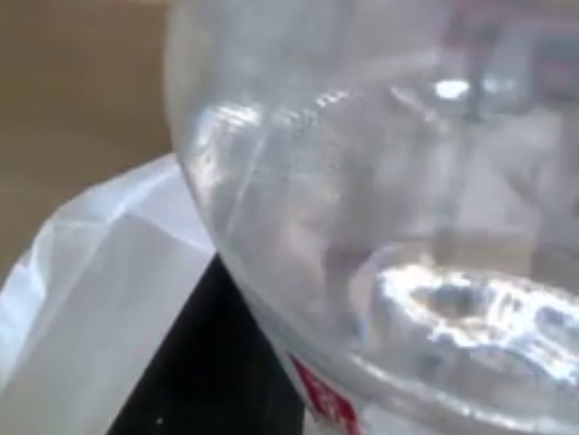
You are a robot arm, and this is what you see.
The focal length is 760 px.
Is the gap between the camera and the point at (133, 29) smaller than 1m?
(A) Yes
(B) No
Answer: A
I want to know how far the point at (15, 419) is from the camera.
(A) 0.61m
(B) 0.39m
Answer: B
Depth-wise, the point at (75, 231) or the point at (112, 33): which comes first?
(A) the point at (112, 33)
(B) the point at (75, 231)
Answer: B
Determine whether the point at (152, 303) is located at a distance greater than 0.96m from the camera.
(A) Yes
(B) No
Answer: B
